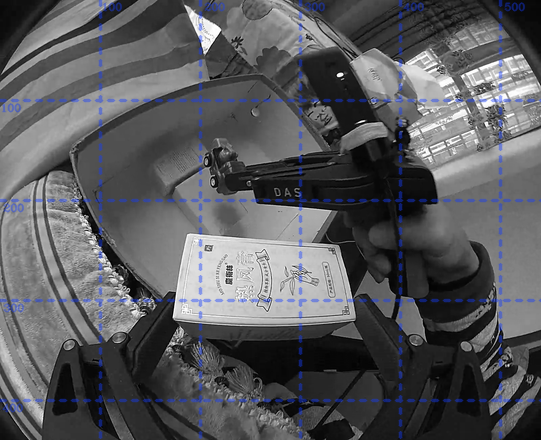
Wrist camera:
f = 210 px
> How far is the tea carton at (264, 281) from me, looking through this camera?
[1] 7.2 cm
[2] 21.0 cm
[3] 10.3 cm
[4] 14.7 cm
3
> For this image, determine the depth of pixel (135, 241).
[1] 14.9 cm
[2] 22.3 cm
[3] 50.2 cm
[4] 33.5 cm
2
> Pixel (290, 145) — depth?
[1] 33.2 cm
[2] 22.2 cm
1
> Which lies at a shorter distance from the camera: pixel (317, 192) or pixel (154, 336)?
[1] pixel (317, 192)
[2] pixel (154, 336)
2
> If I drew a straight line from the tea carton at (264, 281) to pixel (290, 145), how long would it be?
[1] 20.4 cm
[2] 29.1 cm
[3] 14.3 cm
2
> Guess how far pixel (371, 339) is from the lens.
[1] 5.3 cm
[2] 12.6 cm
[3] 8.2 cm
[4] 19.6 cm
3
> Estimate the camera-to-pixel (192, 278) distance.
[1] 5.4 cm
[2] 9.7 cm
2
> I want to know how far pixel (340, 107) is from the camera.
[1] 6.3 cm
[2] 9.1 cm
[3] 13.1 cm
2
